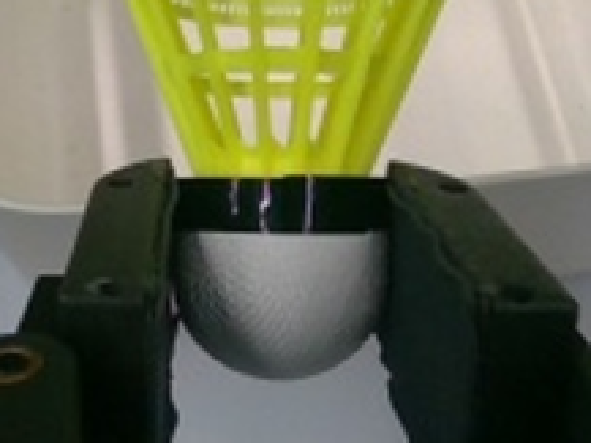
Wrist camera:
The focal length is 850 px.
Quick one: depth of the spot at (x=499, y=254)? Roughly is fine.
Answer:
8cm
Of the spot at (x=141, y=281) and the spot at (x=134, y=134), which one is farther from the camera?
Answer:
the spot at (x=134, y=134)
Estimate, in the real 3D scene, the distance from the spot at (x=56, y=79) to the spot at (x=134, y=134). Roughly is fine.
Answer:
4cm
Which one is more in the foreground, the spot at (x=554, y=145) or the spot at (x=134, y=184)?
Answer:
the spot at (x=134, y=184)
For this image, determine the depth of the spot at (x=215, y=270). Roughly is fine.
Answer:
9cm
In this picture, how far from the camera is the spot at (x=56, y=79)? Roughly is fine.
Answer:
32cm
